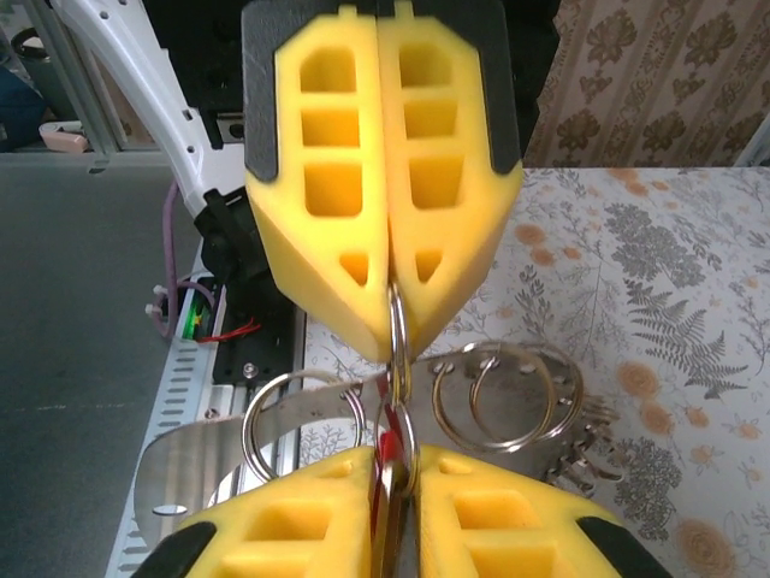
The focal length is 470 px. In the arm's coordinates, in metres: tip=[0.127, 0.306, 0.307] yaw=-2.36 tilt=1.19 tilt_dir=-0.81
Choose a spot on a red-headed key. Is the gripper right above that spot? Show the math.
Red-headed key: pixel (388, 448)
Where the gripper would land: (394, 467)
Offset right in the image ≈ -0.001 m
Offset up in the image ≈ -0.001 m
Image right, in the arm's axes = (cos(yaw), sin(yaw)) = (cos(-2.36), sin(-2.36)) = (-0.710, -0.704)
Image up, in the arm's axes = (-sin(yaw), cos(yaw)) = (0.704, -0.710)
Move = offset right · image right + offset up · image up = -0.001 · (-0.710, -0.704) + (-0.001) · (0.704, -0.710) = (0.000, 0.001) m
Target = tip + move = (0.127, 0.306) + (0.000, 0.001) = (0.127, 0.307) m
Length of the move = √(0.000² + 0.001²) = 0.001 m
Lined up (within 0.02 m)? 0.001 < 0.02, so yes
